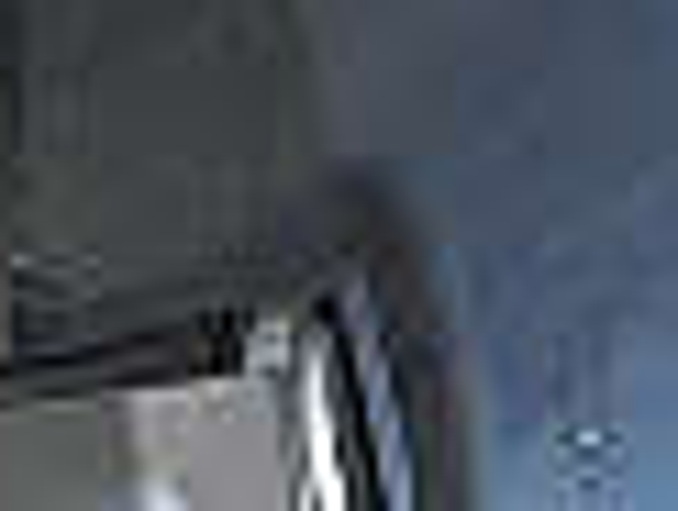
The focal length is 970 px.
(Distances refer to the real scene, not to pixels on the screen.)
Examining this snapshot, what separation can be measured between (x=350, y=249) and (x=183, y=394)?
0.464ft

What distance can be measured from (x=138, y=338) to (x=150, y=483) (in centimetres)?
13.0

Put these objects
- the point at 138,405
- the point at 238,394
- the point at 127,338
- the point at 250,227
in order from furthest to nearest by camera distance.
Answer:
the point at 250,227, the point at 127,338, the point at 238,394, the point at 138,405

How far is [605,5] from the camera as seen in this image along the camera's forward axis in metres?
0.415

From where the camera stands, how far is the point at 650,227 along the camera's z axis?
0.393m

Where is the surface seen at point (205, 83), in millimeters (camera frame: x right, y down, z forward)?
(-68, -86, 489)

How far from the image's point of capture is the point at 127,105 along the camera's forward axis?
1.630 ft

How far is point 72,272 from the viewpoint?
0.476 metres

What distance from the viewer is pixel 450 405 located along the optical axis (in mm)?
393

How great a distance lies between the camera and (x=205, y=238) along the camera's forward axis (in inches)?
18.20

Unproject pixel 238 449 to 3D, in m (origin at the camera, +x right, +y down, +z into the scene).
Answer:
(-0.030, 0.058, 0.287)

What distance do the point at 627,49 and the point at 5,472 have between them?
12.32 inches

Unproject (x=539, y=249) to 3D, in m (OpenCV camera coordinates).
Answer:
(0.078, -0.001, 0.400)

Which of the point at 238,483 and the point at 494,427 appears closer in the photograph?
the point at 238,483

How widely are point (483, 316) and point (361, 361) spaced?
0.197 ft

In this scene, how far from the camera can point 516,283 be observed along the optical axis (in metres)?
0.398

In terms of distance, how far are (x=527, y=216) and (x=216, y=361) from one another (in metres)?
0.144

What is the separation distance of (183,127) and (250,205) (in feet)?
0.190

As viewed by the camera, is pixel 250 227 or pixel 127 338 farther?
pixel 250 227

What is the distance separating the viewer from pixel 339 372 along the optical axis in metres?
0.351

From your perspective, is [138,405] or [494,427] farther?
[494,427]

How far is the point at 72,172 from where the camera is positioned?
1.622 ft

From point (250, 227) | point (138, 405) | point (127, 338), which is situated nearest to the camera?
point (138, 405)
